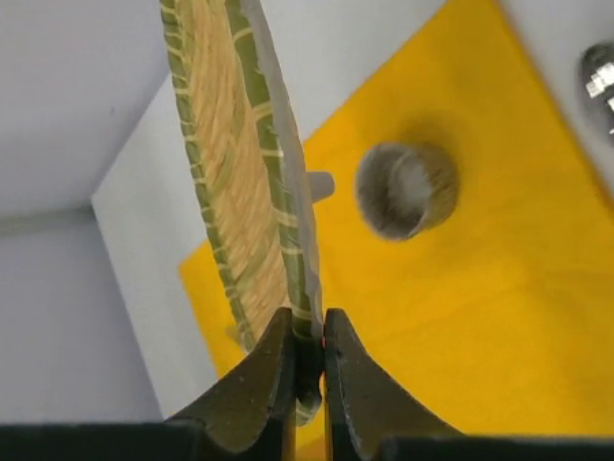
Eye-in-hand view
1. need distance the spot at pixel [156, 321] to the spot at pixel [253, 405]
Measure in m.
about 0.798 meters
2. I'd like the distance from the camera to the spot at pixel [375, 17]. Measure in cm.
about 41.3 centimeters
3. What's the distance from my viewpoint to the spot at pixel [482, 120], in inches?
about 14.1 inches
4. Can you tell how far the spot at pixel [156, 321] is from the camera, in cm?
about 83.7 centimeters
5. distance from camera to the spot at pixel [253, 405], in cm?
about 8.0 centimeters
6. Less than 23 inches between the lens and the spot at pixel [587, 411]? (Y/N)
Y
